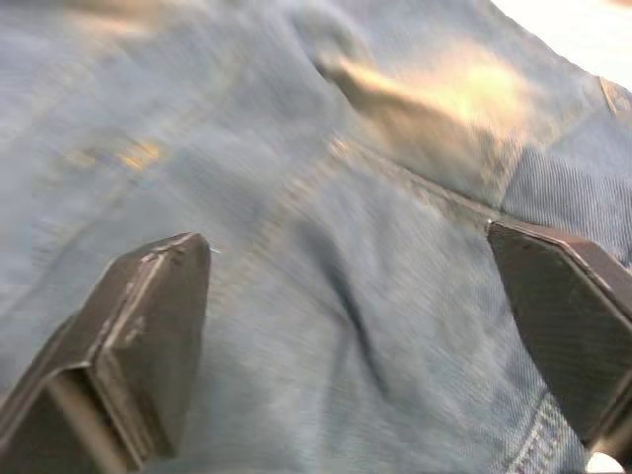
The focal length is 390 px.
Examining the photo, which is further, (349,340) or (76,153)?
(76,153)

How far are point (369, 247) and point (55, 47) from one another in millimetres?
268

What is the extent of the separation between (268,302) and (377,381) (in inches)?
2.14

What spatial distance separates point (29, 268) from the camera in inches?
6.80

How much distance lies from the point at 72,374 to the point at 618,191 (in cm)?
22.5

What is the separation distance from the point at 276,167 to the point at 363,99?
0.234 ft

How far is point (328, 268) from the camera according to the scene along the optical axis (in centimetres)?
16.7

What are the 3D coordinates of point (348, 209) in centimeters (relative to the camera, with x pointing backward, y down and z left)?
(-18.1, -0.8, -1.6)

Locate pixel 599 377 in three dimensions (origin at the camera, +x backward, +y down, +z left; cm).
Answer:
(-6.4, 2.6, -4.9)

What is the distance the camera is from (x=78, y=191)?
196 mm

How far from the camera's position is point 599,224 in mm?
168

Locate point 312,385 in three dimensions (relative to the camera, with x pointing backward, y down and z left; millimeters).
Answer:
(-142, 59, 1)

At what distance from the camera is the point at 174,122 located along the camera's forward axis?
22.6 cm

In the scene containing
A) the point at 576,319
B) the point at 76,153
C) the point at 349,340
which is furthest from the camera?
the point at 76,153

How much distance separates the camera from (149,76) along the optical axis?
0.835 ft

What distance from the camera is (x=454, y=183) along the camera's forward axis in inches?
7.33

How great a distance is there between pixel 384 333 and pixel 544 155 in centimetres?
13.1

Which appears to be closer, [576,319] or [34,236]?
[576,319]

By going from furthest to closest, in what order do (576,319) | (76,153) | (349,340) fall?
(76,153) → (349,340) → (576,319)

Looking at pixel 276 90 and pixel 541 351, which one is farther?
pixel 276 90

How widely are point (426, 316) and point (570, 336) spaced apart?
0.08 m

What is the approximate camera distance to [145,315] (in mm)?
64

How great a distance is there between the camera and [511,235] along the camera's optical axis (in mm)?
92
